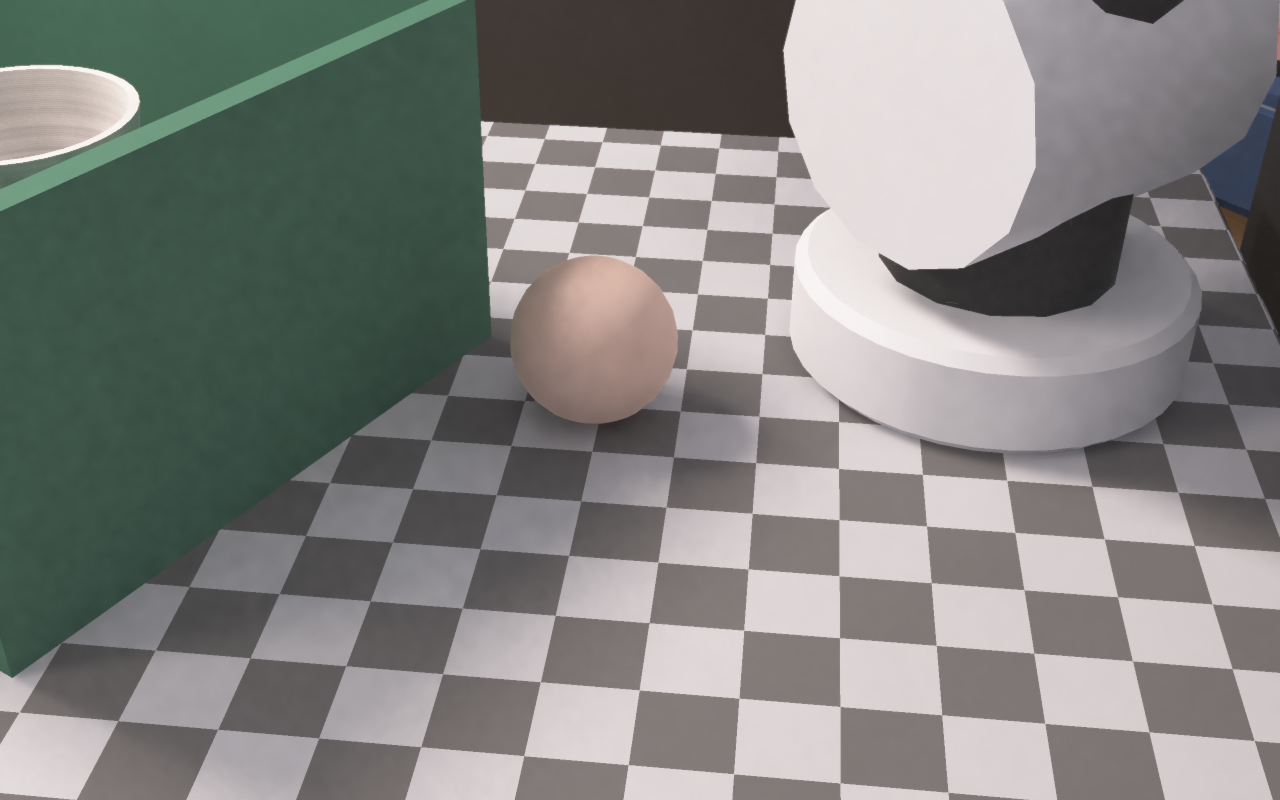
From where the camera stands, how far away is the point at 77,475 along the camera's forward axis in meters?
0.39

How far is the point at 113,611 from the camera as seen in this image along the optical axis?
0.41 metres

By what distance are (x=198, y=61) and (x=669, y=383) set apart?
0.654 feet

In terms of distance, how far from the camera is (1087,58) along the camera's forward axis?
412 millimetres

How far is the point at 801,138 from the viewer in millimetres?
484

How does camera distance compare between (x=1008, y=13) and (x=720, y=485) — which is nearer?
(x=1008, y=13)

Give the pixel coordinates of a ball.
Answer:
[593, 339]

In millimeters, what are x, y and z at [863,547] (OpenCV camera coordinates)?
(64, 42, 438)

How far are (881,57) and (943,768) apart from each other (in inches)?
7.92

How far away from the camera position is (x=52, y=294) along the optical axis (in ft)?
1.19

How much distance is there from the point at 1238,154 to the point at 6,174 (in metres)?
1.16

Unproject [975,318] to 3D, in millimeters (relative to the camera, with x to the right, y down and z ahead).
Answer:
(104, -25, 476)

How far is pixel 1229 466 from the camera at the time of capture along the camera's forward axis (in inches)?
18.59

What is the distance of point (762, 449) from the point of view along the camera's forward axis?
477mm

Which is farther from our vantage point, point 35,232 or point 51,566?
point 51,566

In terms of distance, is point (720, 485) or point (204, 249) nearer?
point (204, 249)

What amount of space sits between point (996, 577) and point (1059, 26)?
150 mm

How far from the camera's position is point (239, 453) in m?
0.44
